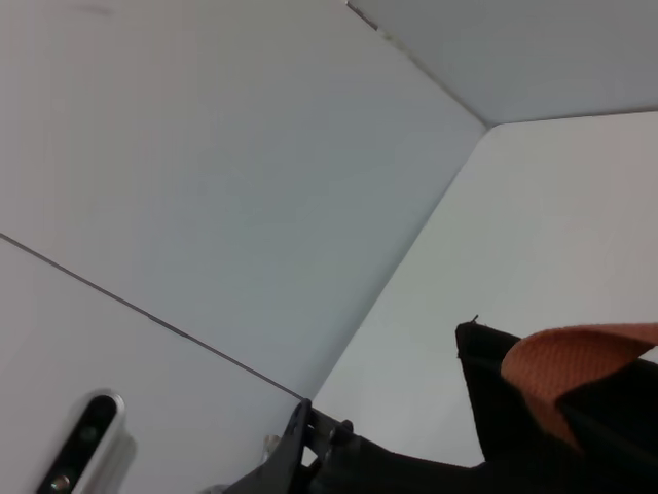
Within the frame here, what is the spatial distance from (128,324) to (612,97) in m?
0.528

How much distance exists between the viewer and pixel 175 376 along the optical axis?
69.9 centimetres

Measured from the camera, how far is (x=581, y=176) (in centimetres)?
56.1

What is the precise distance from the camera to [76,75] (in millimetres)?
602

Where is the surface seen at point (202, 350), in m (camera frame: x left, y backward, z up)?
(0.151, -0.703, -0.115)

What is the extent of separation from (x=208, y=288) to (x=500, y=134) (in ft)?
1.238

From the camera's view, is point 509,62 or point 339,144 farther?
point 339,144

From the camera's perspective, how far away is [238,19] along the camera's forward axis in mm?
641

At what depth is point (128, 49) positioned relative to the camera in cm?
61.3

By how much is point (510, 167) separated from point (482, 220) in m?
0.068

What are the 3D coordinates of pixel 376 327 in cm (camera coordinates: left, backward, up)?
(-4.6, -70.8, -9.0)

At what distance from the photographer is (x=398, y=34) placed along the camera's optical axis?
685 millimetres

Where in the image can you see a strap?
[576,364]

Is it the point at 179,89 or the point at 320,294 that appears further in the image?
the point at 320,294

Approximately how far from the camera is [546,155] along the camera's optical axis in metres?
0.623

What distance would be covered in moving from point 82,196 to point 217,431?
12.12 inches

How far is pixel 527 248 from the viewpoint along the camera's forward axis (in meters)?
0.565
